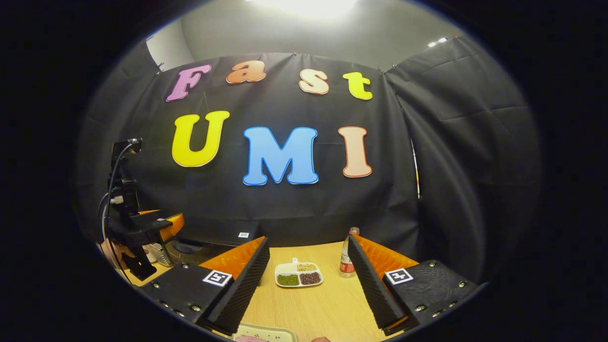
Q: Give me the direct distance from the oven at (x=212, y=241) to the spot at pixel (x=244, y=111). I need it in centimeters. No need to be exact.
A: 63 cm
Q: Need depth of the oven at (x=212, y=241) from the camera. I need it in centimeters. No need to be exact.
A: 34 cm
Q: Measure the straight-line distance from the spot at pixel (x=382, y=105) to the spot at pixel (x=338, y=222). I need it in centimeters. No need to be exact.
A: 85 cm
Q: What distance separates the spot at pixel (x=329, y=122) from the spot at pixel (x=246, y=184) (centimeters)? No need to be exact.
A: 51 cm
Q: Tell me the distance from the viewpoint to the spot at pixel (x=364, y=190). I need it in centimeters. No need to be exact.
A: 74 cm
